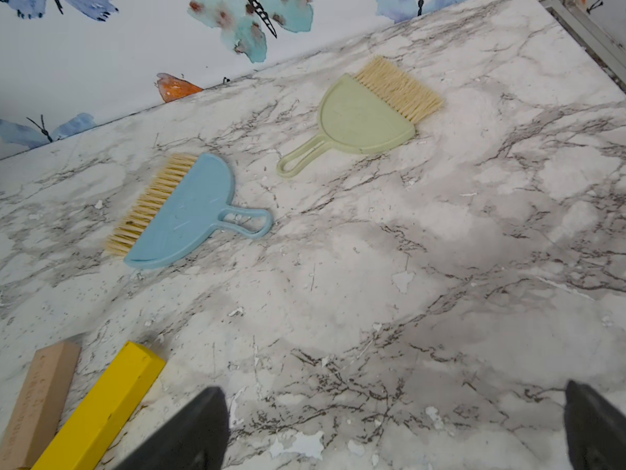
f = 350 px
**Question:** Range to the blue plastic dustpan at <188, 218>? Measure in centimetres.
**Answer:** The camera is 34.9cm from the blue plastic dustpan at <188, 218>.

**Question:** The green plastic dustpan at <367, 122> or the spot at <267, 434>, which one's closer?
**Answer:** The nearer one is the spot at <267, 434>.

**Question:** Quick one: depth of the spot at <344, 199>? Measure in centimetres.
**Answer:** Looks like 29.6cm.

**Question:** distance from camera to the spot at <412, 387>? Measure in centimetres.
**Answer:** About 20.4cm from the camera.

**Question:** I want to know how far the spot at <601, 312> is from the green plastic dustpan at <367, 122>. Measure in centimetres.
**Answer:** Around 23.4cm.

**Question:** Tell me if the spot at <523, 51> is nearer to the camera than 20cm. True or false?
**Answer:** False.

